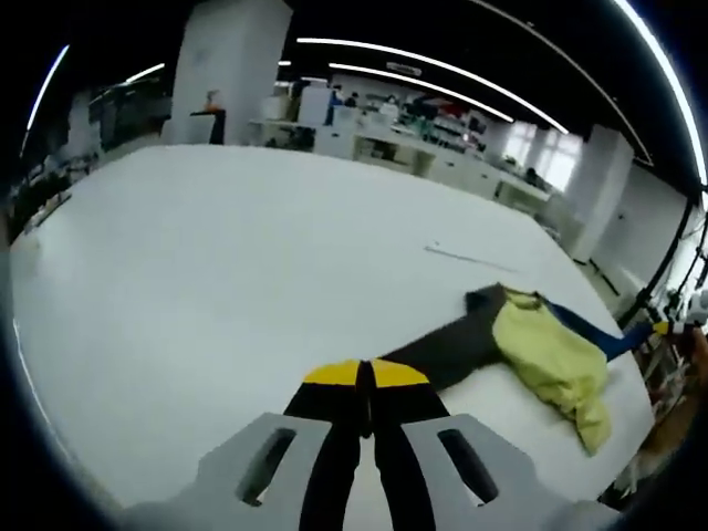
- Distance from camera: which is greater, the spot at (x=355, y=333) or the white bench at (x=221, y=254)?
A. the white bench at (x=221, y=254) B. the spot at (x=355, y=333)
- A. the white bench at (x=221, y=254)
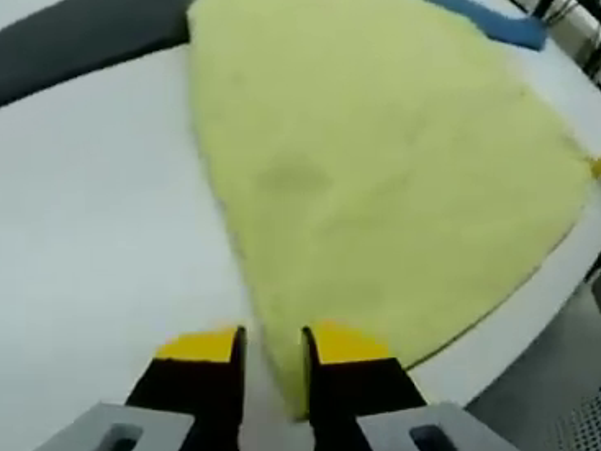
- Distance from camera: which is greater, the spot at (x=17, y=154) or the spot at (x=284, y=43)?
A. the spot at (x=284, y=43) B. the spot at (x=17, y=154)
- A. the spot at (x=284, y=43)
